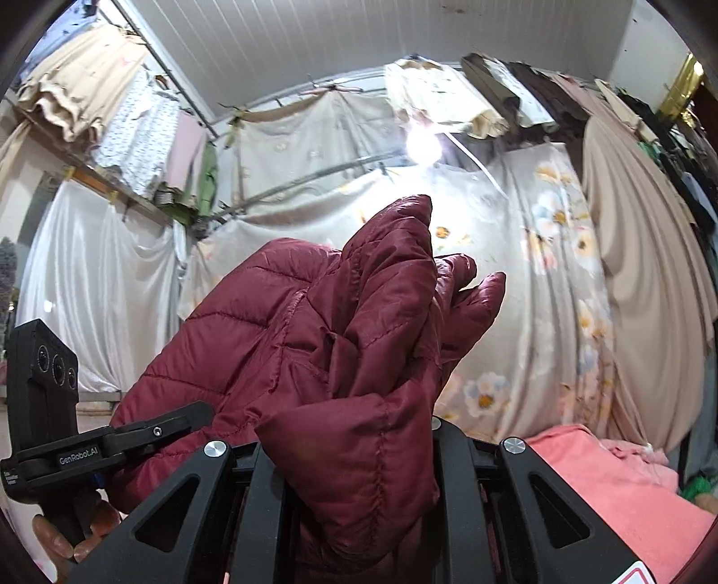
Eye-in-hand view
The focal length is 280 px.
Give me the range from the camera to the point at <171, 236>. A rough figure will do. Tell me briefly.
The point at <171, 236> sits about 104 centimetres away.
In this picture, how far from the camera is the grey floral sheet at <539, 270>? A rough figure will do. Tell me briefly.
Depth: 84 centimetres.
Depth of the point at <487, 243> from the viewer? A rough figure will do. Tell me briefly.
That's 91 centimetres.
